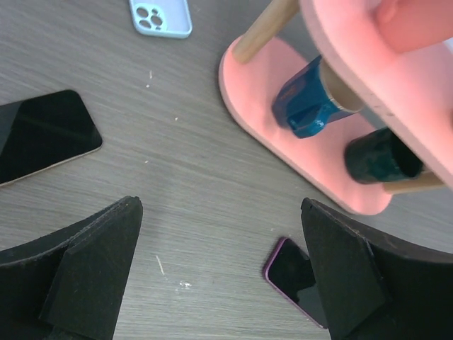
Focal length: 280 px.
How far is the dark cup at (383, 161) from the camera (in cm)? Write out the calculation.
Physical size ≈ 8.0 cm
Opposite edges: (379, 129), (386, 181)
Size in pixels = √((386 − 379)² + (181 − 129)²) = 52 px
Distance from the camera = focal length × physical size ÷ size in pixels = 280 × 8.0 ÷ 52 = 43.1 cm
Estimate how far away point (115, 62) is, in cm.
34.7
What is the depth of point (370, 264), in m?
0.081
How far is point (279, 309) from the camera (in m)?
0.386
